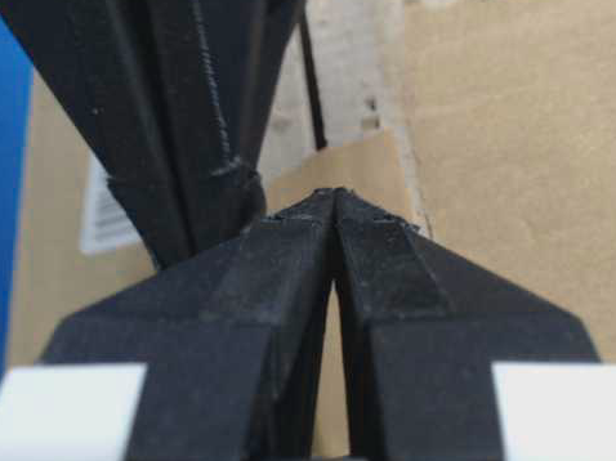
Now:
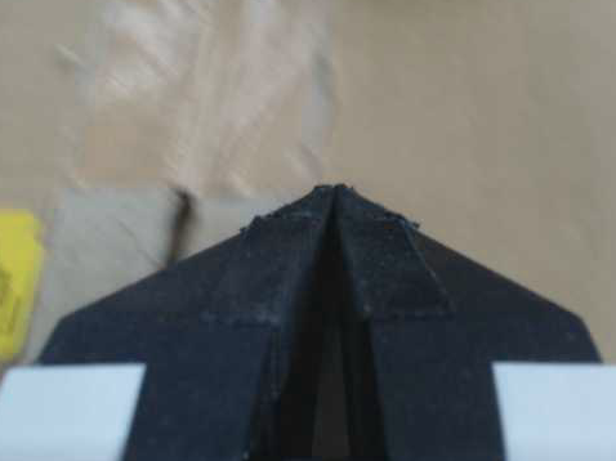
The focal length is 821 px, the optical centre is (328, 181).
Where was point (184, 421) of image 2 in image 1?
on the gripper
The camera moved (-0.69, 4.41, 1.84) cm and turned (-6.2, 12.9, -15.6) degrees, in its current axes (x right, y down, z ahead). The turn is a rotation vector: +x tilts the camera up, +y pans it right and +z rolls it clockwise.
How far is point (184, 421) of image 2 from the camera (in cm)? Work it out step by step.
In image 1: it moves with the camera, so can't triangulate
Estimated depth ≈ 6.3 cm
